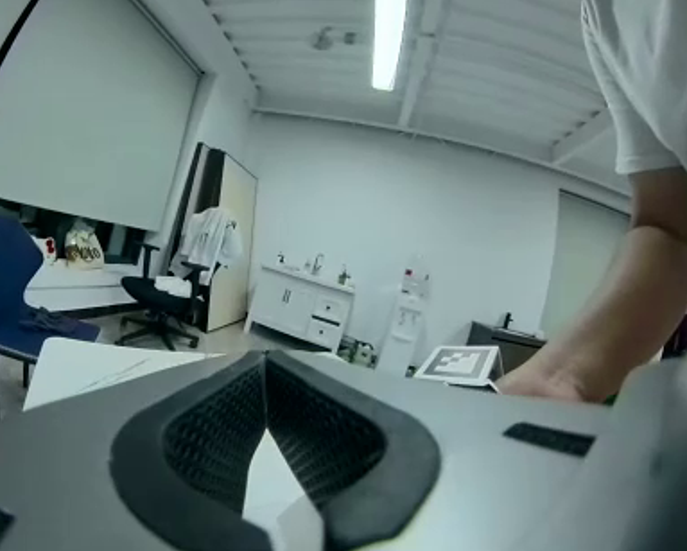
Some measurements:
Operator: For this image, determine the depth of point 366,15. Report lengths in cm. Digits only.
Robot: 170.2
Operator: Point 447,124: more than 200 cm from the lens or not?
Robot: yes
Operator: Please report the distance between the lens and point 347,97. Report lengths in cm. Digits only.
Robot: 308.8
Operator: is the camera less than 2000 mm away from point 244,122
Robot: no
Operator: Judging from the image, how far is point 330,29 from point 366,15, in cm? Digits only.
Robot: 37.4
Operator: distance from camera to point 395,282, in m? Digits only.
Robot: 3.448
